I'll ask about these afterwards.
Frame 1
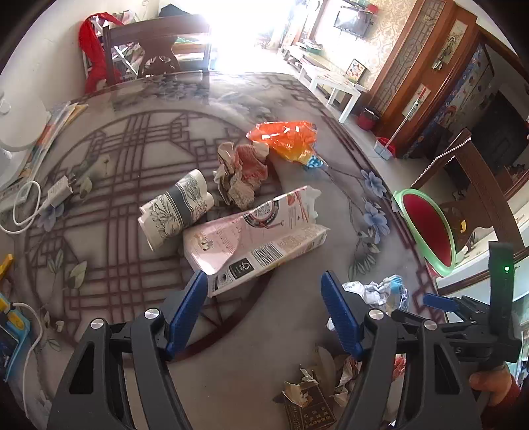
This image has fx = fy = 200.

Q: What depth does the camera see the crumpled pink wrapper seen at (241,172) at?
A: 234 mm
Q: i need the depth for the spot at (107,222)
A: 202 mm
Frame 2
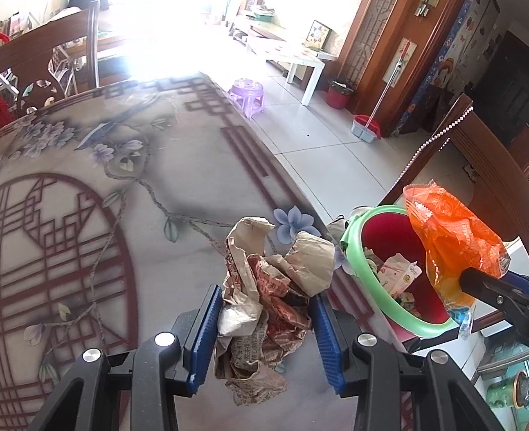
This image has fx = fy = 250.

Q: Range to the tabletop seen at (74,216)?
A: 250 mm
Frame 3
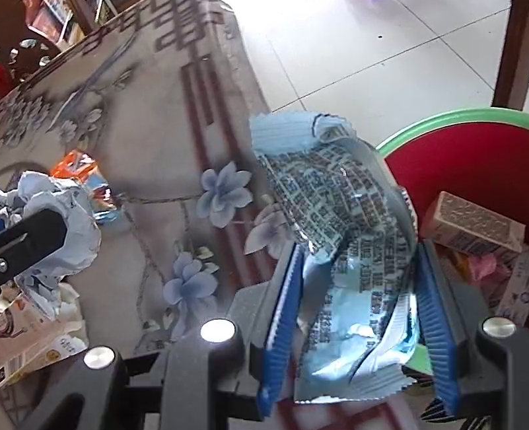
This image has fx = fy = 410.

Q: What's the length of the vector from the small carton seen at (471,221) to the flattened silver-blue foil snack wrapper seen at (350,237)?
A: 339 mm
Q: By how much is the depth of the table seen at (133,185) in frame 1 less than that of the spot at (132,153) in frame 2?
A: 95 mm
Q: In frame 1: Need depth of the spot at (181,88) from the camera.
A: 386 mm
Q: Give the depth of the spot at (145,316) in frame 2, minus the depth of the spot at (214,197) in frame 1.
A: -43 mm
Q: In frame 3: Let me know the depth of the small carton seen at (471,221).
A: 390 mm
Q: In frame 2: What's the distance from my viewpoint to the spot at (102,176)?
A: 294 mm
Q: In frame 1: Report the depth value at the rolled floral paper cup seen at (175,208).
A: 177 mm
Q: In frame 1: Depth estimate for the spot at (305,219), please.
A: 234 mm
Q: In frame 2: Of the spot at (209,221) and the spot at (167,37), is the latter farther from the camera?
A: yep
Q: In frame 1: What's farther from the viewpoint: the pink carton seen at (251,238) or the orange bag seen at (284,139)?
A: the orange bag
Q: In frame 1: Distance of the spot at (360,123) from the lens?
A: 2039 mm
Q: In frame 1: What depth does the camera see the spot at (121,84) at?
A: 375 mm
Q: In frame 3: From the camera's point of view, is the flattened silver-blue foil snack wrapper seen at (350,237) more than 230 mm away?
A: nope
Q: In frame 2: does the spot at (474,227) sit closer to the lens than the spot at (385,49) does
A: yep
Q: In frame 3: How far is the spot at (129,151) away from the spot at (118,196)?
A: 58 mm
